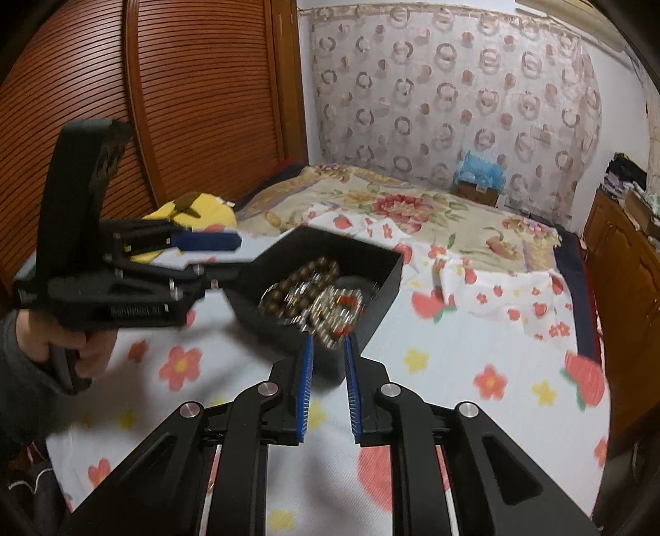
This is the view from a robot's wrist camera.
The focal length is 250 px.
Which has the larger distance to the camera, the point at <280, 243> or the point at <354, 141>?
Answer: point at <354, 141>
Find the real distance, not the image one, between the point at <366, 101> and the point at <457, 153>. Give it in cm. Just the number.
Answer: 81
the depth at the point at <457, 153>, in cm? Just the number.
Answer: 156
Identify the one closer to the camera: the point at <307, 91> or the point at <177, 189>.
Answer: point at <177, 189>
At what distance from the camera does the point at <345, 122> appear, in cm? Just the number.
Answer: 186
How far does the camera sit from the point at <366, 101>, in cm? Just the number.
Answer: 165
Tell me the distance between the point at <177, 189> and the point at <280, 243>. Give it in cm. Just the number.
Answer: 80
